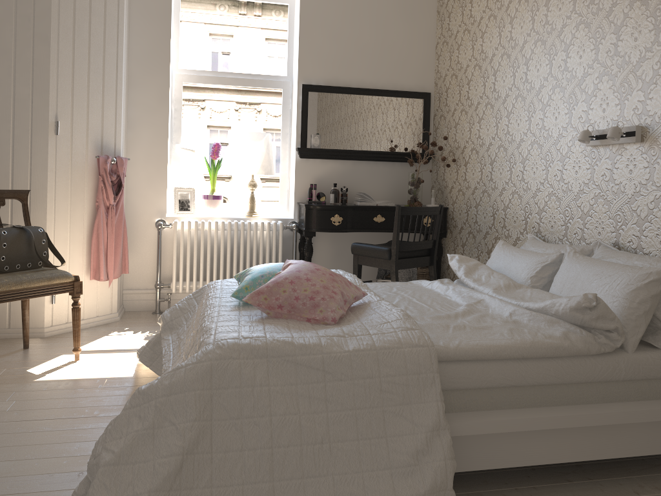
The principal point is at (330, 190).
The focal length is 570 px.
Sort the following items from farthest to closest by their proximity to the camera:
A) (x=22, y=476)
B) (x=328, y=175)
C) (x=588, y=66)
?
(x=328, y=175) > (x=588, y=66) > (x=22, y=476)

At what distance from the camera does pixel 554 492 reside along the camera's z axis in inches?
73.0

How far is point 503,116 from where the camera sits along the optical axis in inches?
140

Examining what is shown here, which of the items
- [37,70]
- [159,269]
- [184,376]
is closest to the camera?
[184,376]

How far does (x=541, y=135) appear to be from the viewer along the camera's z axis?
3138mm

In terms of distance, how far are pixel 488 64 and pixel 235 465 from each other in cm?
302

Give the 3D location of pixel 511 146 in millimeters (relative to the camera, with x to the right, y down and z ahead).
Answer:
(1096, -264, 3447)

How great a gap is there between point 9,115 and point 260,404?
2678mm

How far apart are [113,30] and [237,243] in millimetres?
1731

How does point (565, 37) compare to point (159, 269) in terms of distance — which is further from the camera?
point (159, 269)

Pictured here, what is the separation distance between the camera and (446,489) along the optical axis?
1.58 meters

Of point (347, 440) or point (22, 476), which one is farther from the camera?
point (22, 476)

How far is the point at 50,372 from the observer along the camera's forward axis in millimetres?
2833

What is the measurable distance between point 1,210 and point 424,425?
2.88 metres

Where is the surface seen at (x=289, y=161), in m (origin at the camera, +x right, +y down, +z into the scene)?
(-0.34, -0.24, 4.67)

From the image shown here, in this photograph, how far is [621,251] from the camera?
7.81 ft

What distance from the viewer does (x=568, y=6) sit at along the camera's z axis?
9.64ft

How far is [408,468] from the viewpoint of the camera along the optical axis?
157 centimetres

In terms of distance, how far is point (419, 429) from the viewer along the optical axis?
162 centimetres

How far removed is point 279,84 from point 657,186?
2.99 metres

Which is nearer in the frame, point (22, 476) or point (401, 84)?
point (22, 476)

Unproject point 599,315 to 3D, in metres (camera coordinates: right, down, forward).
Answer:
(0.91, 0.42, 1.93)

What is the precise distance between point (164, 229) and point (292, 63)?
1.67m
